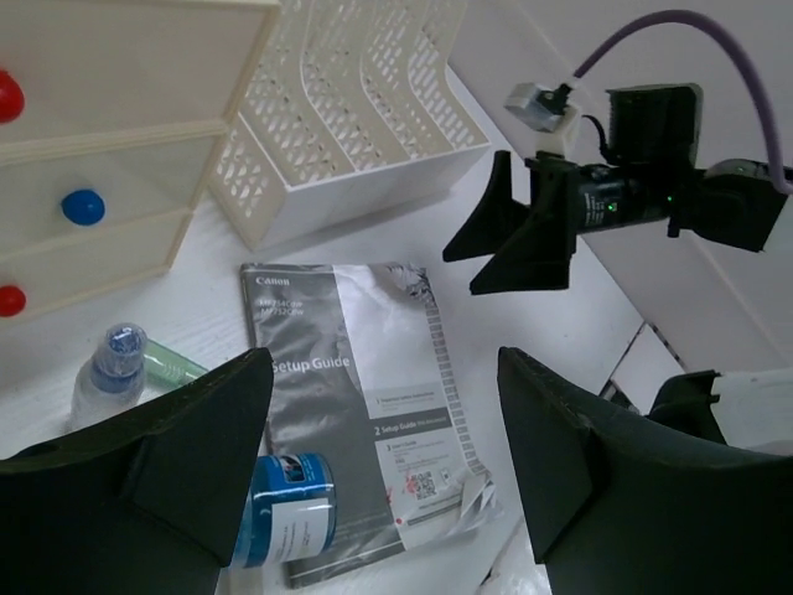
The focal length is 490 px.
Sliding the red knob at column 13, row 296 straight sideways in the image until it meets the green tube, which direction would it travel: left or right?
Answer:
Right.
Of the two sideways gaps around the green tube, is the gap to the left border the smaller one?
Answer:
Yes.
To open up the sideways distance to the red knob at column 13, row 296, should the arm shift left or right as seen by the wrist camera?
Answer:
Right.
